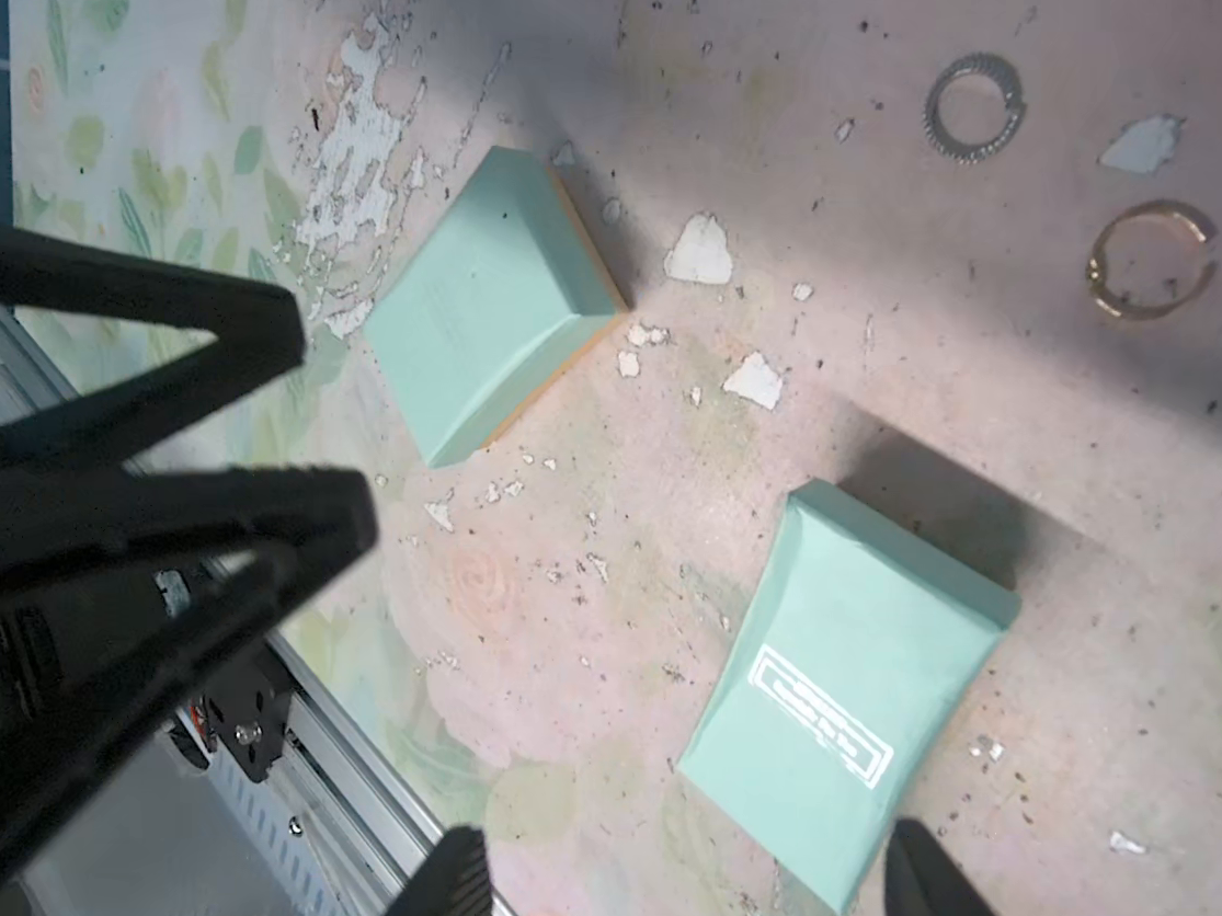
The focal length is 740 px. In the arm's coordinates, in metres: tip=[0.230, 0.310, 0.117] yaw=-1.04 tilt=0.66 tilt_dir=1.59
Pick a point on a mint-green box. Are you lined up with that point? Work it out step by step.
Mint-green box: pixel (870, 625)
Where the gripper would land if lowered vertically: (870, 639)
Gap right in the image ≈ 0.000 m
Gap up in the image ≈ 0.002 m
Image right, in the arm's axes = (cos(yaw), sin(yaw)) = (cos(-1.04), sin(-1.04)) = (0.506, -0.862)
Image up, in the arm's axes = (-sin(yaw), cos(yaw)) = (0.862, 0.506)
Move = gap right · image right + gap up · image up = 0.000 · (0.506, -0.862) + 0.002 · (0.862, 0.506) = (0.002, 0.001) m
Goal = tip + move = (0.230, 0.310) + (0.002, 0.001) = (0.232, 0.311) m
Distance to move = √(0.002² + 0.001²) = 0.002 m
Lined up (within 0.02 m)? 0.002 < 0.02, so yes
